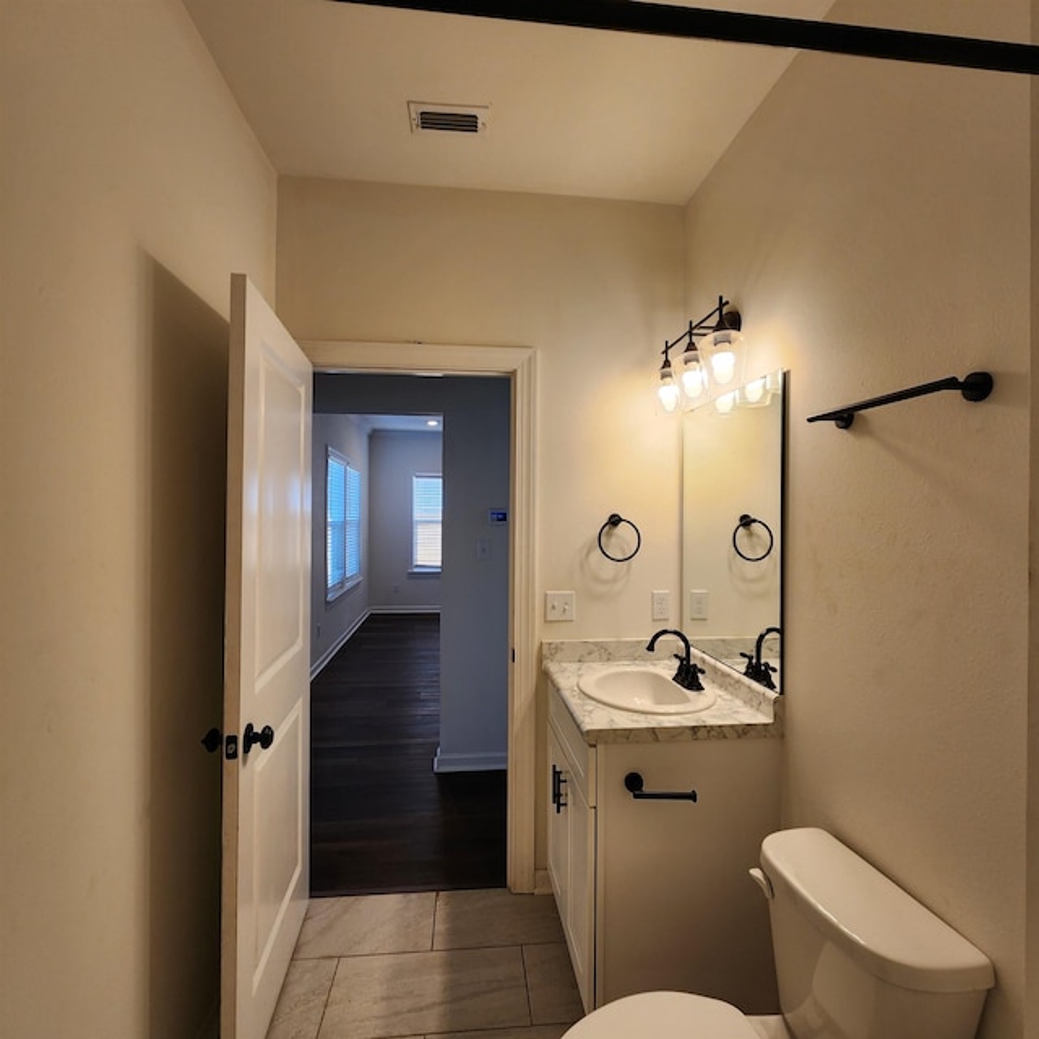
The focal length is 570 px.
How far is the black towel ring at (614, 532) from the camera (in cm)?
219.7
